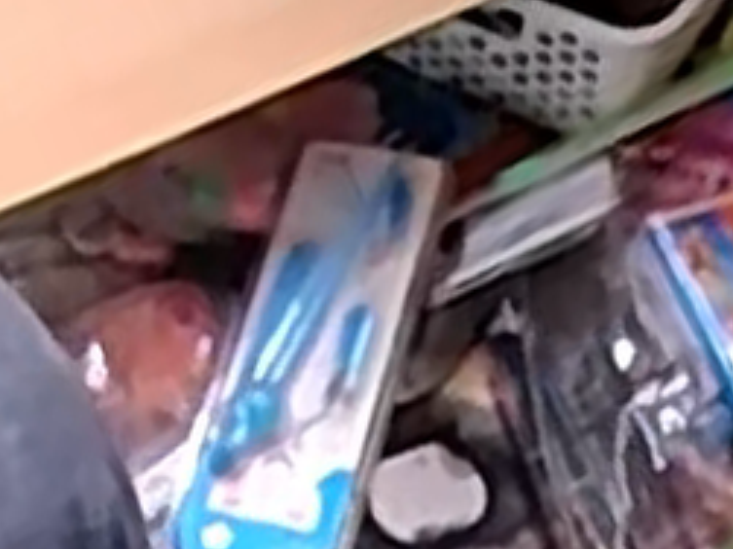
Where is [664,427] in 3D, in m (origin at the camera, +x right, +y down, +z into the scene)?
(0.114, 0.059, 0.814)

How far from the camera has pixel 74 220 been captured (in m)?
0.89

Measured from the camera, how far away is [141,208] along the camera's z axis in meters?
0.90

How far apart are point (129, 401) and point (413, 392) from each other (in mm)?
113

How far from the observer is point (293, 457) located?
2.734 feet

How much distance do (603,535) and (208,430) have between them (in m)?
0.16

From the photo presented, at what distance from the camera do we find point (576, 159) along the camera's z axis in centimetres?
91.4

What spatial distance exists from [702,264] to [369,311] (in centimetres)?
13.6

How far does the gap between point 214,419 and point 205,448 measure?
0.057 feet

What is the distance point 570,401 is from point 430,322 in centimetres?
7.2

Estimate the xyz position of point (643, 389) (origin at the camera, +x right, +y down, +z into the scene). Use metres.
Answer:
(0.107, 0.044, 0.819)

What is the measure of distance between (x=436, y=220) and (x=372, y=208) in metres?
0.03

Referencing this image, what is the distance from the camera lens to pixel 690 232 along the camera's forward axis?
856mm

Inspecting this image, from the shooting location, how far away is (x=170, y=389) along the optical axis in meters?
0.87

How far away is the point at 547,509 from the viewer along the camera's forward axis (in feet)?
2.67

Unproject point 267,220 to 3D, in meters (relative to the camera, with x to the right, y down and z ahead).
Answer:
(-0.042, -0.023, 0.901)

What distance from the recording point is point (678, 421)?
0.82 metres

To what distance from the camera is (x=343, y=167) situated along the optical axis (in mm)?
910
